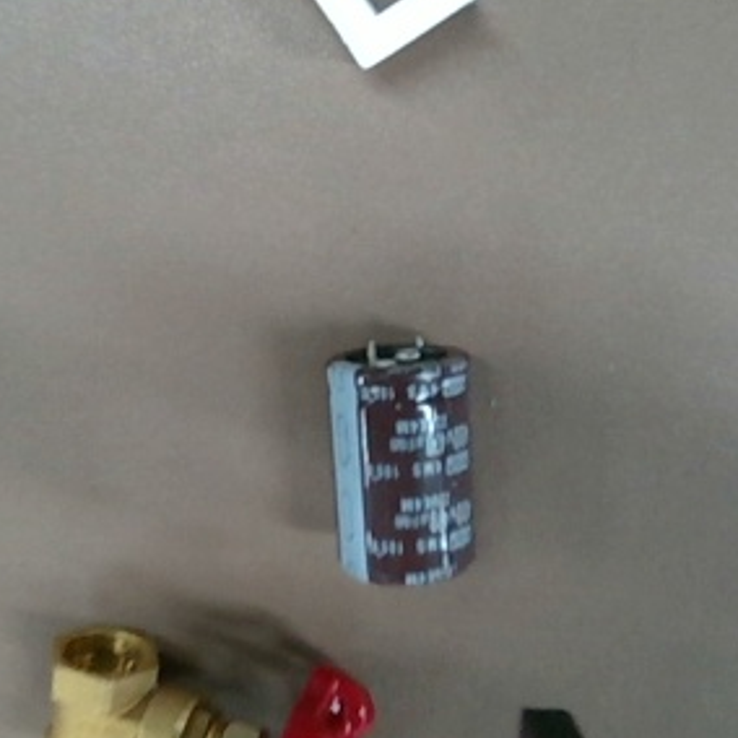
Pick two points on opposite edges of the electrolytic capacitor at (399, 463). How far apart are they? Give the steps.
Physical size ≈ 2.8 cm
Endpoints: (333, 465), (471, 462)
Apparent size = √((471 − 333)² + (465 − 462)²) = 138 px
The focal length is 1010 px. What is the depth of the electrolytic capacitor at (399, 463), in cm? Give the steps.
Depth = focal length × physical size / apparent size = 1010 × 2.8 / 138 = 20.5 cm
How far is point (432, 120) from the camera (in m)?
0.217
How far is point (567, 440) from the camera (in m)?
0.231
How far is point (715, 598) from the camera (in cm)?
23.8
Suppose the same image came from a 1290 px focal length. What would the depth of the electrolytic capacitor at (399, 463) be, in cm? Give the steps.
Depth = focal length × physical size / apparent size = 1290 × 2.8 / 138 = 26.2 cm
